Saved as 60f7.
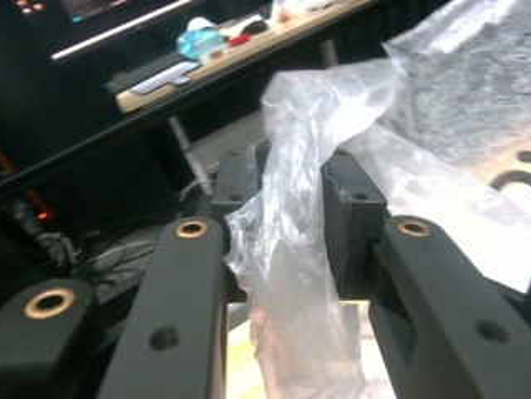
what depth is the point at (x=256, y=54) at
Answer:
approx. 967 mm
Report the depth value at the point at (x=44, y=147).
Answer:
approx. 1537 mm
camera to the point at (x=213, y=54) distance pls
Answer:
approx. 1072 mm
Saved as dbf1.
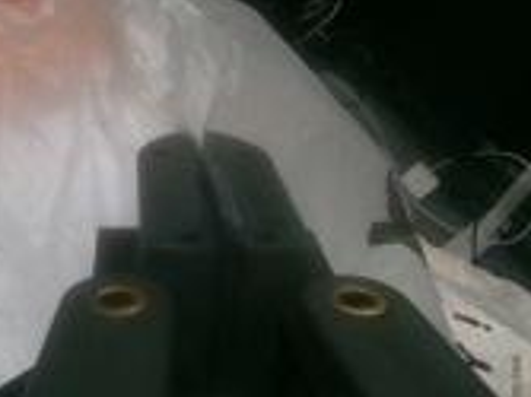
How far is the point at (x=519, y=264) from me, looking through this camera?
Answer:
approx. 1726 mm
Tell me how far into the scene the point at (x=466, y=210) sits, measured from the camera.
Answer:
approx. 1771 mm
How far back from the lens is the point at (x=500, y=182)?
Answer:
approx. 1709 mm
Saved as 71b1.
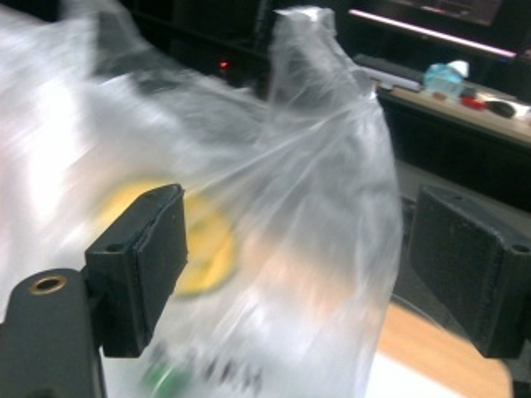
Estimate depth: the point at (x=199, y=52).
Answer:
approx. 1410 mm
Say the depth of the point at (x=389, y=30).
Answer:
approx. 1455 mm
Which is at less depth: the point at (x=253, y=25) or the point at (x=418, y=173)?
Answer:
the point at (x=418, y=173)
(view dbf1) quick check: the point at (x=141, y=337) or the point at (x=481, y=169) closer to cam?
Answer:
the point at (x=141, y=337)
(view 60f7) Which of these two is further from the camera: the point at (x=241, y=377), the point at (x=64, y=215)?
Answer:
the point at (x=64, y=215)
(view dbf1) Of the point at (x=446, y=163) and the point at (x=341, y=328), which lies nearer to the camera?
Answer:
the point at (x=341, y=328)
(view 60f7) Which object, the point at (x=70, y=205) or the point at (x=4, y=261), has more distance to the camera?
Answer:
the point at (x=70, y=205)
